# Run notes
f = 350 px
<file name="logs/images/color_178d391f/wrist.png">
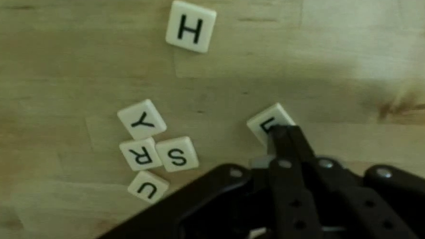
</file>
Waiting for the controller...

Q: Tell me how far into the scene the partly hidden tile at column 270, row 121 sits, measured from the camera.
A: 17.3cm
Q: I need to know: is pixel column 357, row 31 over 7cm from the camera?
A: Yep
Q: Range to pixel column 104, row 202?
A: 21.8cm
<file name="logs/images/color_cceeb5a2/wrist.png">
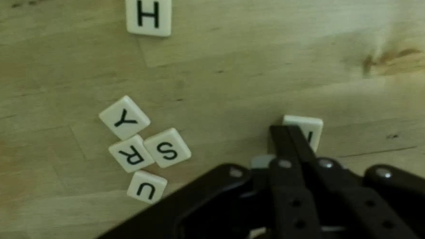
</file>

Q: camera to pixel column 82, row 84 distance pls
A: 17.2cm
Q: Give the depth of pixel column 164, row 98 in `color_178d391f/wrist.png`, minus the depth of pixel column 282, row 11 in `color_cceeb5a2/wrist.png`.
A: 2.8cm
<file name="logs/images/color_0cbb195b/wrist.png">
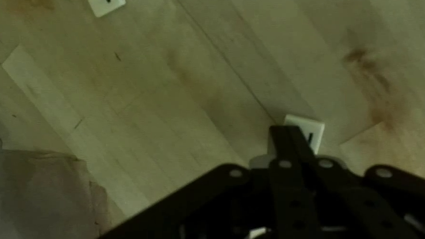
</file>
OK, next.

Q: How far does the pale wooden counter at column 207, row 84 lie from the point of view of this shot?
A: 18.2cm
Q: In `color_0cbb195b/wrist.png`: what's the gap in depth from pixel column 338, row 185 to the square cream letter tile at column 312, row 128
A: 6.1cm
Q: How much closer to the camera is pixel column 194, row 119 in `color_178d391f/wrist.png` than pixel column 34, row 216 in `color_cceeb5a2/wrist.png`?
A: 4.5cm
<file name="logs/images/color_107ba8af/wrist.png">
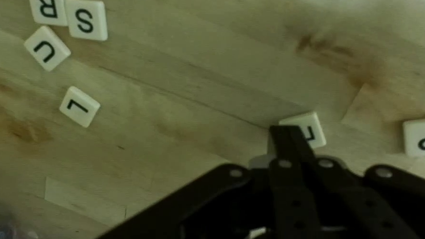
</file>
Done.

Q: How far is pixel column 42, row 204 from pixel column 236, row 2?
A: 20.1cm
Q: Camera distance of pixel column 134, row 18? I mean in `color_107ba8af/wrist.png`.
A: 16.8cm
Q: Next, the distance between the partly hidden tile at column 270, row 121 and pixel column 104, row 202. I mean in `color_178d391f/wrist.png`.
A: 11.6cm
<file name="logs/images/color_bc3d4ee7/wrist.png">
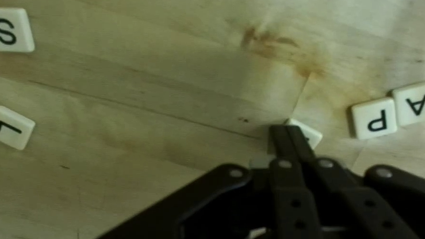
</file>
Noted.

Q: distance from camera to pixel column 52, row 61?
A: 16.3cm
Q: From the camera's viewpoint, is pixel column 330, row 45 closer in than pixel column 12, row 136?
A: Yep
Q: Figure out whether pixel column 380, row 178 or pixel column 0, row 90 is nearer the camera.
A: Pixel column 380, row 178
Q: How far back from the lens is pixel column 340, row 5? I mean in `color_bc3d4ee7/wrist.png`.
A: 14.3cm
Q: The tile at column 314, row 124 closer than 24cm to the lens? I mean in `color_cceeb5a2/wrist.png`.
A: Yep
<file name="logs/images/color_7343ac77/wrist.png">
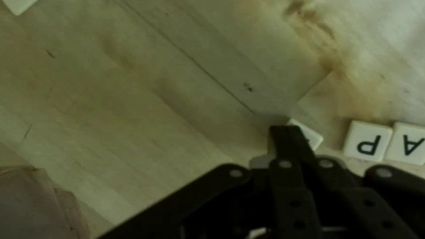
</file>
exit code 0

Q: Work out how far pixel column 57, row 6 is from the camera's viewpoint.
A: 16.6cm
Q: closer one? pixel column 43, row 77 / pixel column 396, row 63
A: Pixel column 396, row 63
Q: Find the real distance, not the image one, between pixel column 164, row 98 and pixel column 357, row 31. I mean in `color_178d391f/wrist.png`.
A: 9.3cm
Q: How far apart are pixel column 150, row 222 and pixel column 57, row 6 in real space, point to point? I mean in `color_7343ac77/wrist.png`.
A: 12.1cm
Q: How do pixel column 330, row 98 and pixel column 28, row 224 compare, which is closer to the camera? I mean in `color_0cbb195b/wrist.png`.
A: Pixel column 330, row 98
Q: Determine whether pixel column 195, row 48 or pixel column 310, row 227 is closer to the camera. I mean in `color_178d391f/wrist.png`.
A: Pixel column 310, row 227
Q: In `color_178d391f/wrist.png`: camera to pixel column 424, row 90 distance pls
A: 15.5cm
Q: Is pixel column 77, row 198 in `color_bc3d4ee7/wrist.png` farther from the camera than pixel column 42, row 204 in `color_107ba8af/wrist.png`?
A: Nope
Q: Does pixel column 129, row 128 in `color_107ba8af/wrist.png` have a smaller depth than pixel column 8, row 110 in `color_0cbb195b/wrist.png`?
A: Yep
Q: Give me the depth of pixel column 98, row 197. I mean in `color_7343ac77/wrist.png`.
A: 21.8cm
